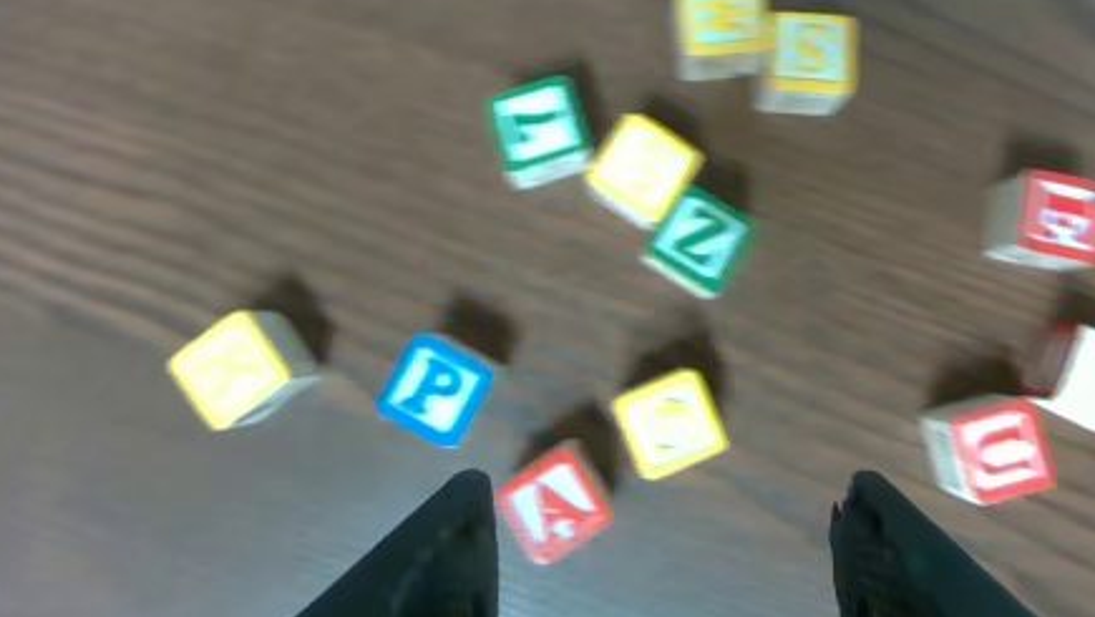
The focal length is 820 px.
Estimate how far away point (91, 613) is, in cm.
29.3
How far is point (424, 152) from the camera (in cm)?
32.2
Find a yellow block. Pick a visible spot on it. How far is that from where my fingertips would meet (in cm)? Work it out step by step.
Where the fingertips would meet: pixel (652, 519), depth: about 9.5 cm
Yellow block: pixel (668, 419), depth: about 28.0 cm
Forward = object depth - fingertip depth = 28.0 - 9.5 = 18.5 cm
Right of the fingertips: about 0.4 cm
Down from the fingertips: about 3.1 cm
Distance = sqrt(forward^2 + right^2 + down^2) = sqrt(18.5^2 + 0.4^2 + 3.1^2) = 18.8 cm
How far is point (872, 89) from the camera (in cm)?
33.2
